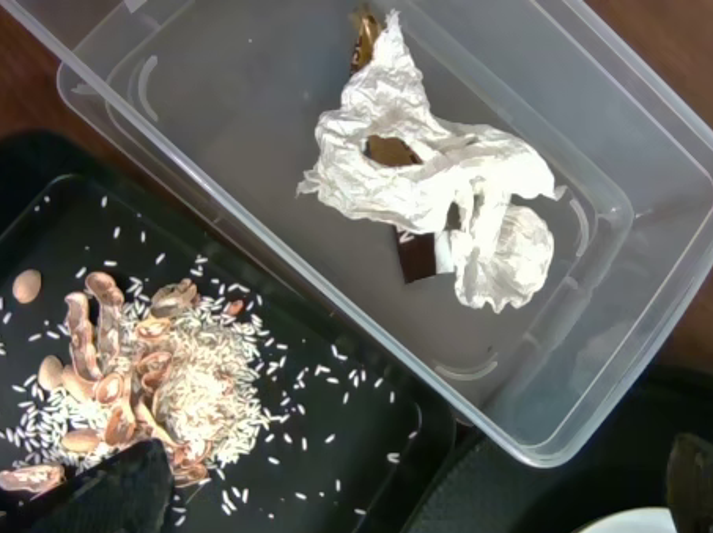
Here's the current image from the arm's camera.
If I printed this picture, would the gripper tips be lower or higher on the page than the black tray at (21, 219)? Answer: Lower
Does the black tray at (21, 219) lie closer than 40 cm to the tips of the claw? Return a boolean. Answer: True
